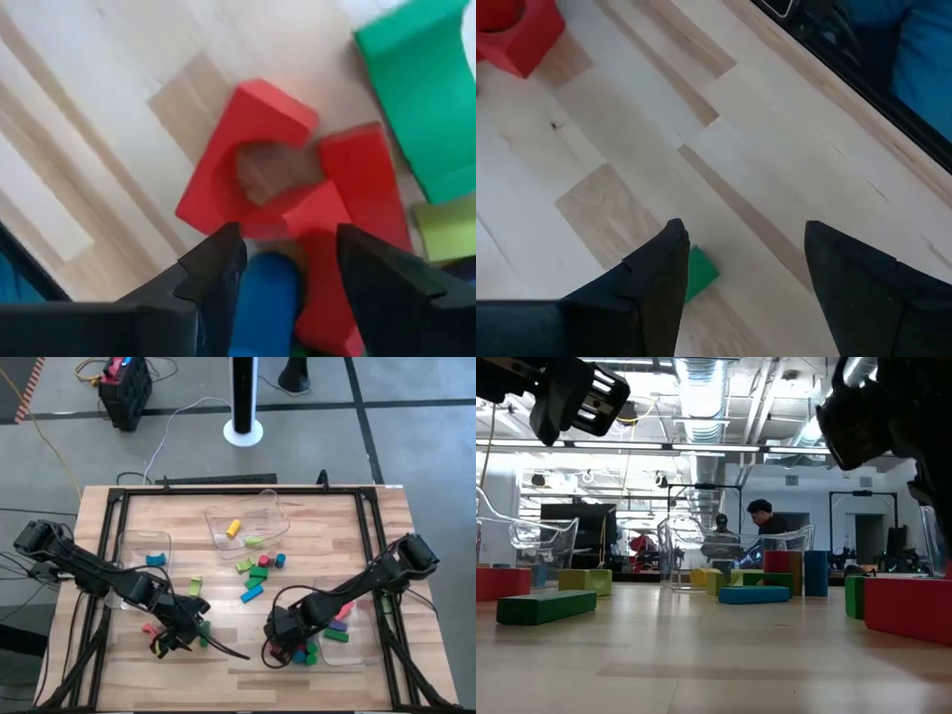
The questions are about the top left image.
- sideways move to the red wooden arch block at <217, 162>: 26 millimetres left
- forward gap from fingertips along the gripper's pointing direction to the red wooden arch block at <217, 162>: 17 millimetres
